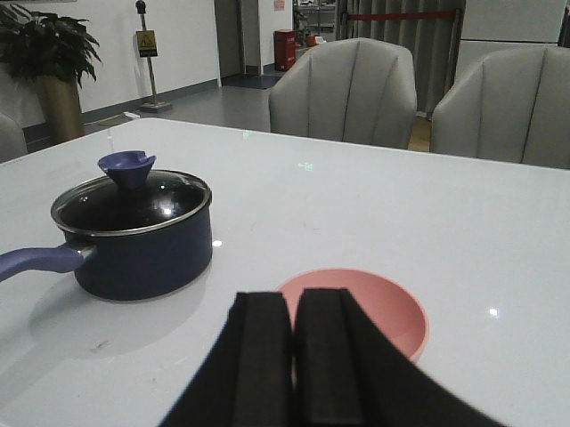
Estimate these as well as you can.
Q: Which is nearer in depth, the point at (x=394, y=126) or the point at (x=180, y=291)?
A: the point at (x=180, y=291)
Q: Quick one: the point at (x=506, y=357) or the point at (x=460, y=107), which is farther out from the camera?
A: the point at (x=460, y=107)
Q: Which one's nearer, the point at (x=102, y=289) or the point at (x=454, y=113)?
A: the point at (x=102, y=289)
Q: Quick check: how far is the point at (x=180, y=291) from the point at (x=454, y=113) in cm?
A: approximately 97.0 cm
Q: Depth estimate for the point at (x=35, y=406), please. I need it in cm.
A: approximately 35.7 cm
Q: How far from the point at (x=460, y=107) is the point at (x=394, y=126) in cm?
A: approximately 18.4 cm
